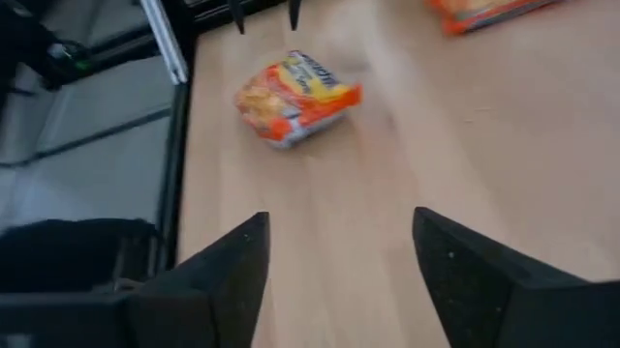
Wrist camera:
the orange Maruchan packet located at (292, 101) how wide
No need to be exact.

9 cm

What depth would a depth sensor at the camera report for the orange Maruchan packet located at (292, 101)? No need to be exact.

31 cm

